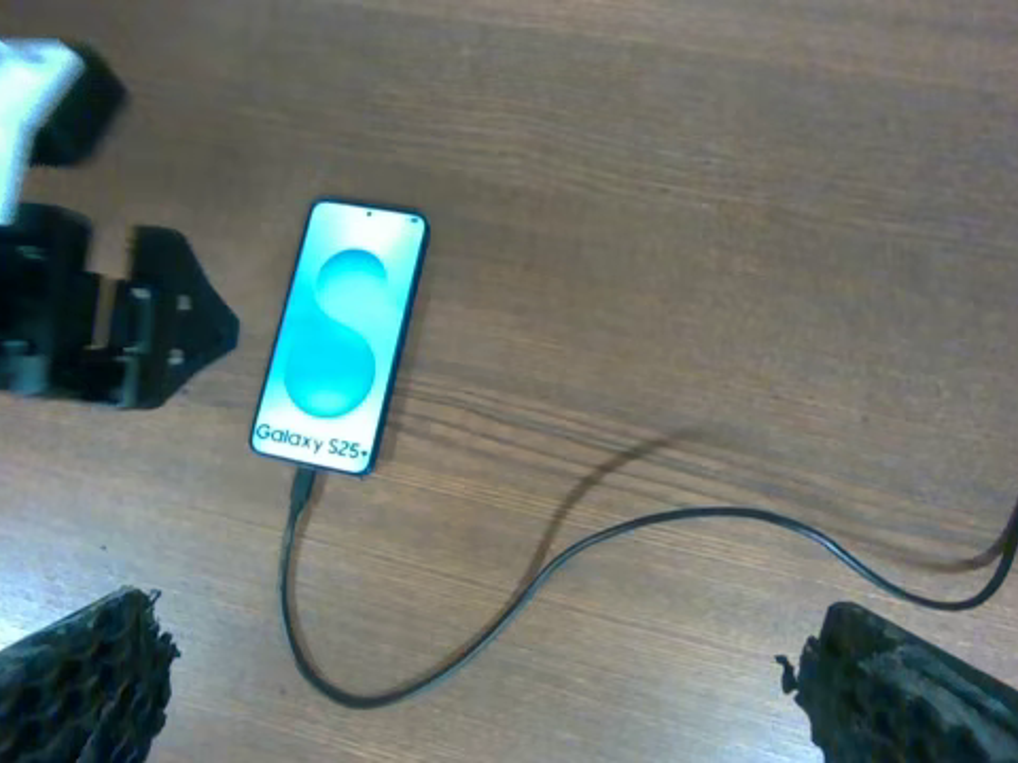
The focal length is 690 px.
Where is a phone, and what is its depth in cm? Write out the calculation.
Position in the image: (363, 242)
Edge pixels: (309, 465), (370, 205)
Size in the image = √((370 − 309)² + (465 − 205)²) = 267 px
True size ≈ 15.9 cm
Distance from the camera = focal length × true size / size in the image = 690 × 15.9 / 267 = 41.1 cm
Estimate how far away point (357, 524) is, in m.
0.39
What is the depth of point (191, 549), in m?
0.40
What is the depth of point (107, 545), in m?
0.40
